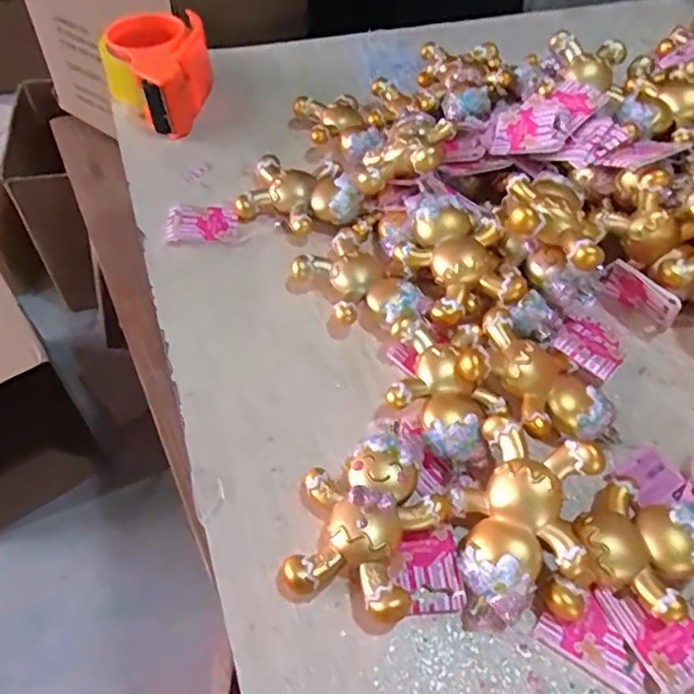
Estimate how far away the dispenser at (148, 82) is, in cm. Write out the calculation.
Edges: (171, 13), (172, 138)
Physical span ≈ 12.8 cm
Span in the image = √((172 - 171)² + (138 - 13)²) = 125 px
Focal length ≈ 600 px
Distance from the camera = focal length · physical span / span in the image = 600 · 12.8 / 125 = 61.4 cm
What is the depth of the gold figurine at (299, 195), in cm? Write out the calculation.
Edges: (236, 198), (360, 210)
Physical span ≈ 10.9 cm
Span in the image = √((360 - 236)² + (210 - 198)²) = 125 px
Distance from the camera = focal length · physical span / span in the image = 600 · 10.9 / 125 = 52.3 cm
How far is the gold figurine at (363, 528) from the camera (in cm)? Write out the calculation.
Edges: (416, 453), (372, 617)
Physical span ≈ 10.0 cm
Span in the image = √((416 - 372)² + (617 - 453)²) = 170 px
Distance from the camera = focal length · physical span / span in the image = 600 · 10.0 / 170 = 35.3 cm
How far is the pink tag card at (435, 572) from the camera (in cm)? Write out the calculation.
Edges: (431, 531), (431, 614)
Physical span ≈ 4.9 cm
Span in the image = 614 - 531 = 83 px
Distance from the camera = focal length · physical span / span in the image = 600 · 4.9 / 83 = 35.4 cm
